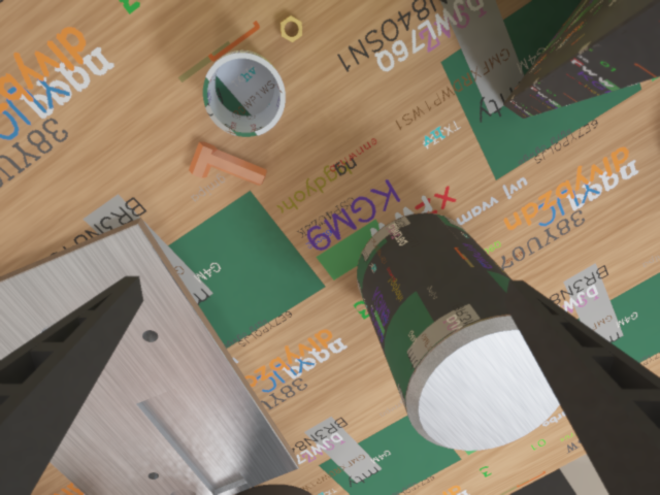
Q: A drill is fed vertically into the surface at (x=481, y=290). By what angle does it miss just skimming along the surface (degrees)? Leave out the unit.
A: 0
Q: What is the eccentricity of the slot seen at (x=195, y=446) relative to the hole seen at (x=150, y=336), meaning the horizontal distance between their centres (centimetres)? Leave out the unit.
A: 9.7
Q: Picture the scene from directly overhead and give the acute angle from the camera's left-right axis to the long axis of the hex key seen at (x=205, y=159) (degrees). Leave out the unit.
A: 26
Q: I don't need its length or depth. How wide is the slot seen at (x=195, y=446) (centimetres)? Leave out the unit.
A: 2.7
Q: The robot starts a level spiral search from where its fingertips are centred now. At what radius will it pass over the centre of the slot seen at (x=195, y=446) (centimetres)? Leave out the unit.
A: 20.6
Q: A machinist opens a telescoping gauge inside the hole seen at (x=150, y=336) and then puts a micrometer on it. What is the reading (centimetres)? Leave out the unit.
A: 0.9
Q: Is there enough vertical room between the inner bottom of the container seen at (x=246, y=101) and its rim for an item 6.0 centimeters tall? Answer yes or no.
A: no
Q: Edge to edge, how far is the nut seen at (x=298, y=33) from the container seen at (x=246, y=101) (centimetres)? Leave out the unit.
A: 1.3
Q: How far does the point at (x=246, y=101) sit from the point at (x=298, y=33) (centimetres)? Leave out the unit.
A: 3.9
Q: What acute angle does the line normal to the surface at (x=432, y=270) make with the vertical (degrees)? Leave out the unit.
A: 90
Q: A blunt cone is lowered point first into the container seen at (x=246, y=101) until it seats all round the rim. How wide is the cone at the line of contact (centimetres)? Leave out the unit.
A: 3.0
